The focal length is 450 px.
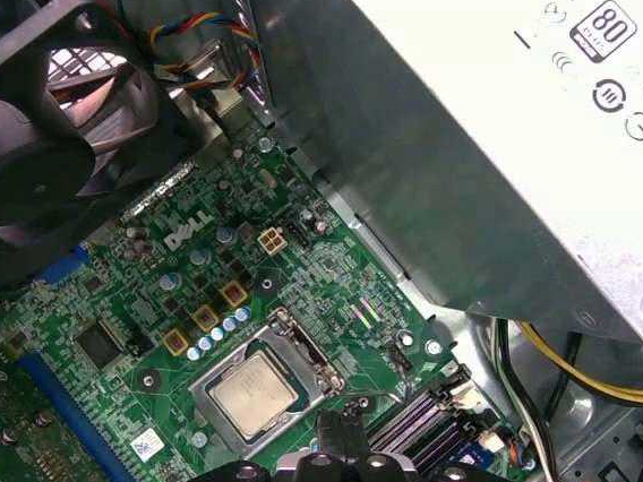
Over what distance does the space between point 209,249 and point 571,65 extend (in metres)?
0.177

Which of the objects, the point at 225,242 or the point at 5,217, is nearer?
the point at 5,217

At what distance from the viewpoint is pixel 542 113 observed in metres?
0.087

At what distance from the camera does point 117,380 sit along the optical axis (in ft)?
0.713

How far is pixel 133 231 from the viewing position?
0.221m

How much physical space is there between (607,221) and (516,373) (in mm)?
171

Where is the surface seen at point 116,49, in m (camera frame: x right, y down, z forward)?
(-0.049, -0.046, 0.106)

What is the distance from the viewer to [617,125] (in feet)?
0.286

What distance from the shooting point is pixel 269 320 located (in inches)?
8.51

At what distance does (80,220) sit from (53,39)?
0.318ft

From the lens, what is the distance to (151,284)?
0.730 feet

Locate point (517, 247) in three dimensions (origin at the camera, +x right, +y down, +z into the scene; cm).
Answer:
(4.5, 0.1, 10.2)

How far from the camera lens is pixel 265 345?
216mm

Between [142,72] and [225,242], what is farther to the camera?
[225,242]

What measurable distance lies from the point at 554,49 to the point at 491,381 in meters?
0.183

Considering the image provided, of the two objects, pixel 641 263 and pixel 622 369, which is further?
pixel 622 369

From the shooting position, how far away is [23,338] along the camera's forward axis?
0.217 m

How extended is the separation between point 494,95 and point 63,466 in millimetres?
211

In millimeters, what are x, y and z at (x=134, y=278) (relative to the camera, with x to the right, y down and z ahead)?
(-94, 19, 222)

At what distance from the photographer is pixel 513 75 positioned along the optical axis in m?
0.088

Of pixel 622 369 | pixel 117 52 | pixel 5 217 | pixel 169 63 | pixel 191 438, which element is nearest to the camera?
pixel 117 52

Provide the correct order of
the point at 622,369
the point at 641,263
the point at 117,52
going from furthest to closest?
the point at 622,369 > the point at 117,52 > the point at 641,263

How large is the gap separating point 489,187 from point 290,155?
152 mm
